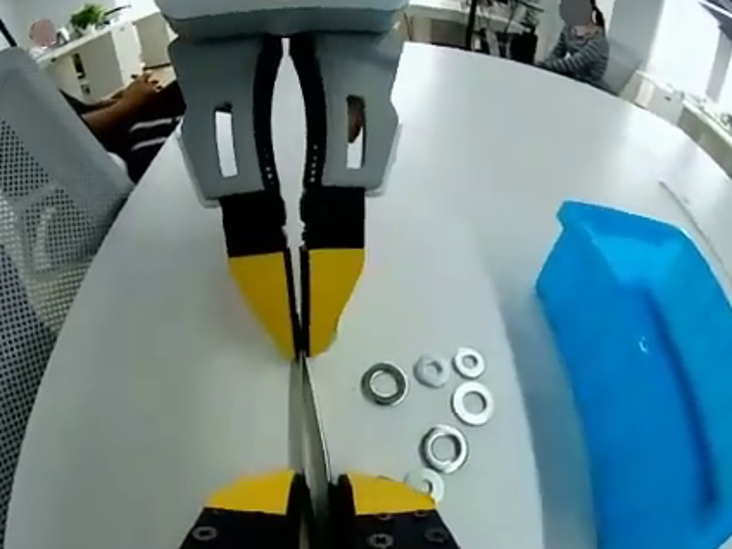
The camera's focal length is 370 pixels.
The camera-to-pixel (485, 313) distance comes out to 0.175 m.
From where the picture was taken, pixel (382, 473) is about 0.118 m away.
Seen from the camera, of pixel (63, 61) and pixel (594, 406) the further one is pixel (63, 61).
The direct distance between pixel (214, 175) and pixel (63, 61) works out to 3.533 m.
